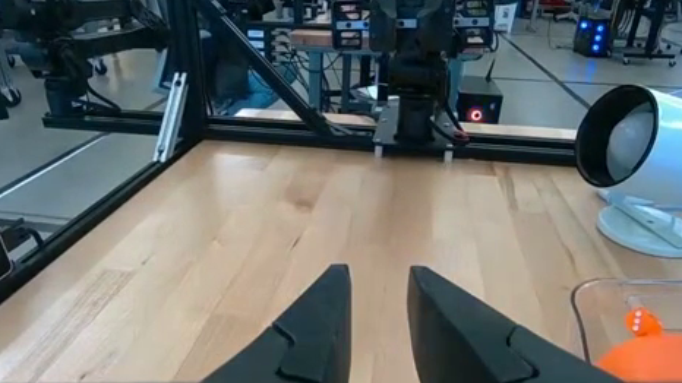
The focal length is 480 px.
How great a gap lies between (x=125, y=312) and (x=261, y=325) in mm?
119

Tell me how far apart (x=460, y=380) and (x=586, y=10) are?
6.553 m

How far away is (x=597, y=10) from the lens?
5.568m

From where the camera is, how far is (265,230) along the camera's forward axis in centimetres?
53.2

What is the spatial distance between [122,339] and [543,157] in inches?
24.31

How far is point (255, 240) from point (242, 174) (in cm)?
17.7

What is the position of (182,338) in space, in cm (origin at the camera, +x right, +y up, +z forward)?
(-12.7, -11.8, 37.6)

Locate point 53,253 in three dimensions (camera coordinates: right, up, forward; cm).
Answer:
(-29.1, -6.3, 47.7)

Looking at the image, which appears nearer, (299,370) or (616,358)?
(299,370)

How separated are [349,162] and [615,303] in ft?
1.306

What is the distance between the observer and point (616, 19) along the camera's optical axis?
5.538m

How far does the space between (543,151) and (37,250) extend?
2.208ft

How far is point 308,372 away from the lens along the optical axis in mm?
60

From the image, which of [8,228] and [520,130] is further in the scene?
[520,130]

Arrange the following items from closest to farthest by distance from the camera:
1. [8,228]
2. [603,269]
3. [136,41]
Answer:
[8,228]
[603,269]
[136,41]

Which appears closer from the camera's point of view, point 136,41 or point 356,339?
point 356,339

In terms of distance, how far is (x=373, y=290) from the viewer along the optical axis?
1.431ft

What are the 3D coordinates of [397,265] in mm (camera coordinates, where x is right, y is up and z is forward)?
(56, -74, 474)

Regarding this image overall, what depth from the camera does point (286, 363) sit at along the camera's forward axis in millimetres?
61

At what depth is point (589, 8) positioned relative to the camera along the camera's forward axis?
5597mm

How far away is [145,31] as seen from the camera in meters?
0.922

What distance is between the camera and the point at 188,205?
1.903ft

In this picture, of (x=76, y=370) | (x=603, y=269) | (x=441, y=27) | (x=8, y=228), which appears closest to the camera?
(x=76, y=370)
